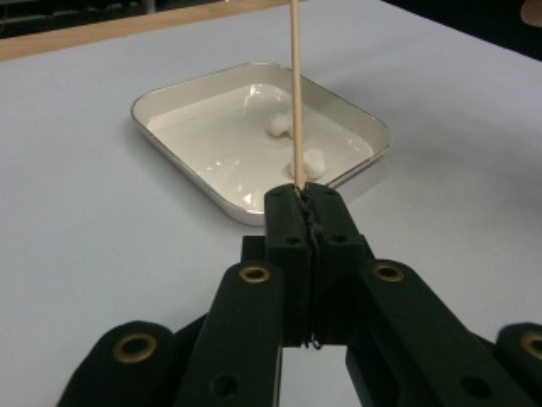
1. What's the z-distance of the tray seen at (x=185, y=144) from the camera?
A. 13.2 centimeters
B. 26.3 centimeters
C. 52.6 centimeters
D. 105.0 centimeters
B.
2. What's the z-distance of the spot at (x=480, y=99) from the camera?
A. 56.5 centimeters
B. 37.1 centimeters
B.
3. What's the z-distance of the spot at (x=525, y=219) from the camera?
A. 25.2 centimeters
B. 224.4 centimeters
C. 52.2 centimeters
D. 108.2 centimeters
A.
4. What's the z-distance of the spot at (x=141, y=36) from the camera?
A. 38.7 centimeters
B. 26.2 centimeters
A.
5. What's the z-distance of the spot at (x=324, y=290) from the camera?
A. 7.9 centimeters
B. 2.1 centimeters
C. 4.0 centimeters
A.
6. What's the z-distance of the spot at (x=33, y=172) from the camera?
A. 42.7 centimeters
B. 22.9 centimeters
B.
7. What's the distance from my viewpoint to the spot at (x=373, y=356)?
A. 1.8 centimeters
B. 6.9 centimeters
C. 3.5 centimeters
B.
